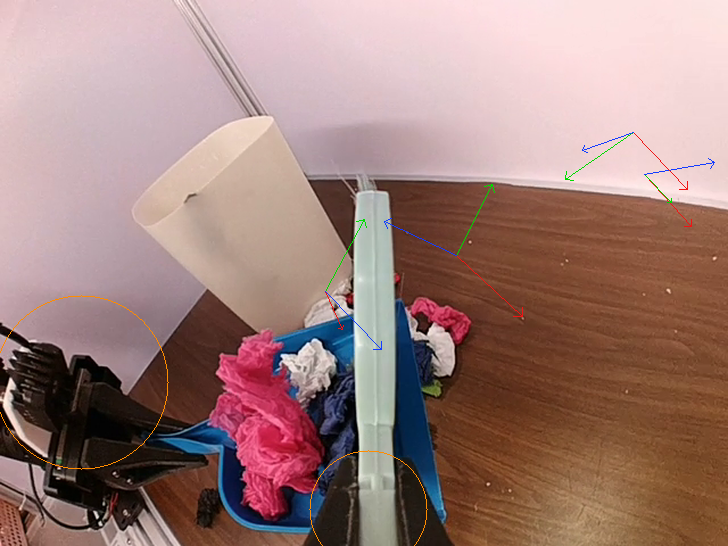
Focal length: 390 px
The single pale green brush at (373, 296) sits 91 mm from the camera.
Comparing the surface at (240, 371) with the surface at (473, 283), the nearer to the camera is the surface at (240, 371).
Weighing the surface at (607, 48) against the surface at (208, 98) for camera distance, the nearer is the surface at (607, 48).
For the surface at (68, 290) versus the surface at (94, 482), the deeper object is the surface at (68, 290).
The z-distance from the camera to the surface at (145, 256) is 687 mm.
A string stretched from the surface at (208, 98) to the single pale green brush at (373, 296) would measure 840 mm.
